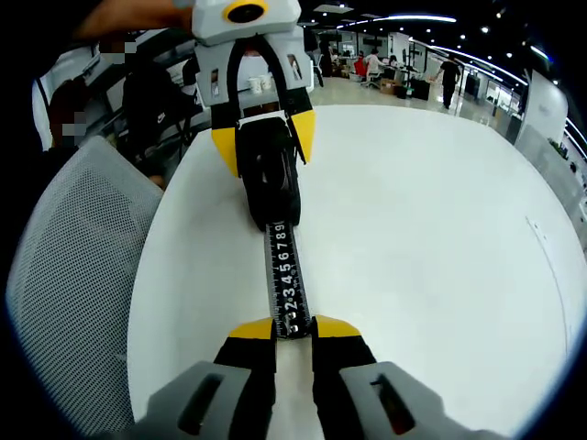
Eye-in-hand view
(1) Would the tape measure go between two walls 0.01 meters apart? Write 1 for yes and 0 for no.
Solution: 0
